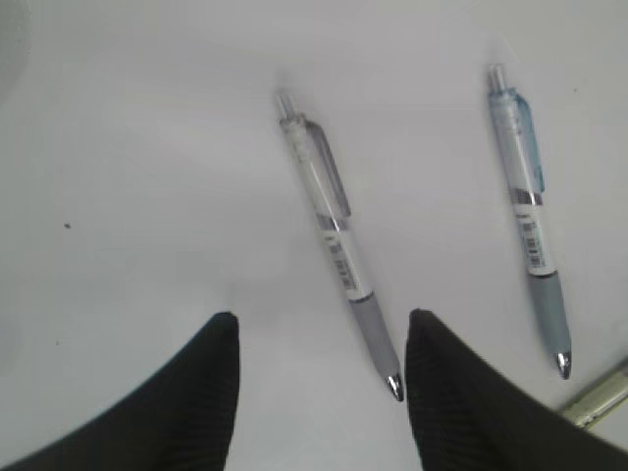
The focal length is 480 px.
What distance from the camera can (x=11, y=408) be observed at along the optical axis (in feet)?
0.675

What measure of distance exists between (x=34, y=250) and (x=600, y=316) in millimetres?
250

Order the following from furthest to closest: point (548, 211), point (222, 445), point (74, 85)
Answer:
point (548, 211) → point (74, 85) → point (222, 445)

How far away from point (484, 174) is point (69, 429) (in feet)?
0.690

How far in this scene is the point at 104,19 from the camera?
0.184 m

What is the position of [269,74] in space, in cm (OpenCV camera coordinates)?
(-1.8, -5.8, 19.4)

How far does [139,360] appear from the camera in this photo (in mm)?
208

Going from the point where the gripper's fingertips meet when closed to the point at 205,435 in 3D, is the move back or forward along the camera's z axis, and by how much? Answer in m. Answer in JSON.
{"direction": "back", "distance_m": 0.033}

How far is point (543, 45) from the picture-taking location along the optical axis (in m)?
0.203

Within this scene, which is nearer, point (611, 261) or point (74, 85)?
point (74, 85)

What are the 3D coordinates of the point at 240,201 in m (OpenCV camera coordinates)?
(-0.031, -0.008, 0.201)

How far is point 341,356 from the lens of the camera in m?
0.217

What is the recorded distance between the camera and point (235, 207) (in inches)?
7.90

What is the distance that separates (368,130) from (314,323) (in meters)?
0.087

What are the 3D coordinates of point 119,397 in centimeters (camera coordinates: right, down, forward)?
(-8.4, 7.7, 21.0)

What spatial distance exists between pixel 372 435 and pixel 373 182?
118mm

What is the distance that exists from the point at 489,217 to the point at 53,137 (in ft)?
0.598

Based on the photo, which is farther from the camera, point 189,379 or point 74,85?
point 74,85

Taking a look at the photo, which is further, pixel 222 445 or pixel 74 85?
pixel 74 85

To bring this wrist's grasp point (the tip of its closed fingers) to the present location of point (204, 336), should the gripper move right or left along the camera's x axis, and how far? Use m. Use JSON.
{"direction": "left", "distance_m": 0.026}

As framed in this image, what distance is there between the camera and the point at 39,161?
19.0 cm

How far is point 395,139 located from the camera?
0.203 meters

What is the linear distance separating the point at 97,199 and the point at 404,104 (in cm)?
13.1

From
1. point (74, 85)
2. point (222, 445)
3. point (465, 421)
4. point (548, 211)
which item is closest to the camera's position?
point (465, 421)

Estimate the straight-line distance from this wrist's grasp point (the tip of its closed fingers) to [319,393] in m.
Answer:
0.110

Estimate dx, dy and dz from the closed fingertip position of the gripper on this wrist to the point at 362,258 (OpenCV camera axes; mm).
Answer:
(19, -15, 90)

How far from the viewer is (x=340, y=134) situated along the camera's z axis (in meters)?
0.200
